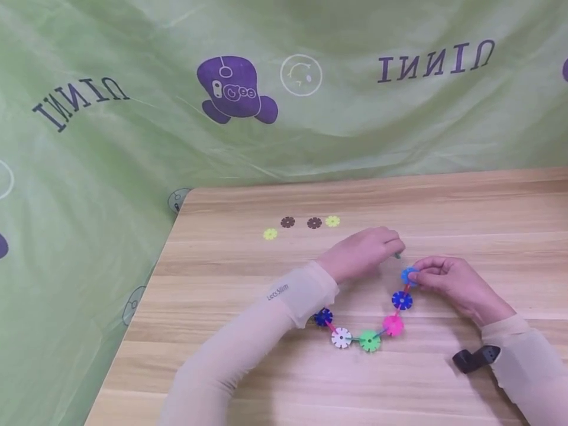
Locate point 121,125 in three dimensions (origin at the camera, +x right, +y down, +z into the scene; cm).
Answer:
(-32.0, -19.2, 58.2)

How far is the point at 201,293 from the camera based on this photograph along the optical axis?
1.904 ft

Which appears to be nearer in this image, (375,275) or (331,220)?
(375,275)

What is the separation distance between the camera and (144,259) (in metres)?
0.639

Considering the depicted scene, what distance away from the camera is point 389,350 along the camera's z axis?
42.4 cm

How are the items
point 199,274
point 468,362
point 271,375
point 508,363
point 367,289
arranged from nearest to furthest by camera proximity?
point 508,363 → point 468,362 → point 271,375 → point 367,289 → point 199,274

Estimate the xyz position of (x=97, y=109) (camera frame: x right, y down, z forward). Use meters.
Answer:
(-0.345, -0.213, 0.552)

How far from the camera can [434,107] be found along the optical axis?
0.493m

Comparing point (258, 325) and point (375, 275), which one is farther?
point (375, 275)

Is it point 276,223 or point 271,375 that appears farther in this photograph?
point 276,223

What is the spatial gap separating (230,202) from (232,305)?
0.923 ft

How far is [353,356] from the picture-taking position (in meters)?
0.431

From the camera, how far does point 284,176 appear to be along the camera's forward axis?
68.1cm

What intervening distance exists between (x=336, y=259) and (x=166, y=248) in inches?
16.93

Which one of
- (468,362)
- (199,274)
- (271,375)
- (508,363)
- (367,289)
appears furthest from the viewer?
(199,274)

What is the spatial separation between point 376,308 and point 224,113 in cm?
48.1

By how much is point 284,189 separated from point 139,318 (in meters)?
0.433

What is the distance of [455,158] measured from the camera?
58.6 centimetres

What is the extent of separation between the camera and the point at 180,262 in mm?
632

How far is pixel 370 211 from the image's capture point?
1.962 ft

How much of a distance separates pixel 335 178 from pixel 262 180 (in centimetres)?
18.3

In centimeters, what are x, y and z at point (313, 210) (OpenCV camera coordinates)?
(7.0, -0.7, 63.9)

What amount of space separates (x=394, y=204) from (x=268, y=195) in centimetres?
30.9
